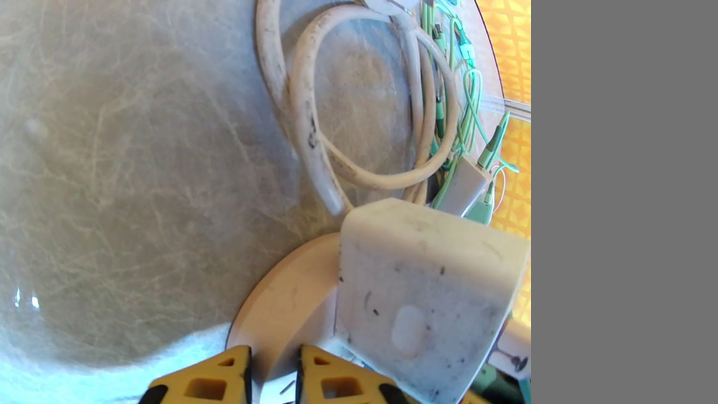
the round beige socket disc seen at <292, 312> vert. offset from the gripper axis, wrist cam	2 cm up
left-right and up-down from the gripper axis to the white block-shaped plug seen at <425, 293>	4 cm right, then 4 cm up
